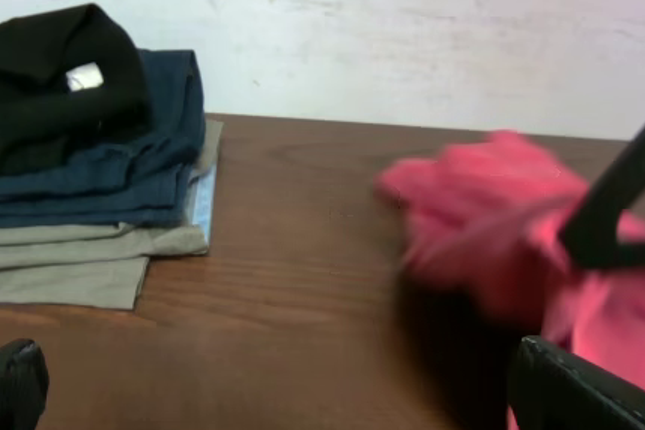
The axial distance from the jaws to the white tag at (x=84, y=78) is 14 inches.
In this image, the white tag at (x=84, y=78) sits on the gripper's left.
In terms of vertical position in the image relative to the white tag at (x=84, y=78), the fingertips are further down.
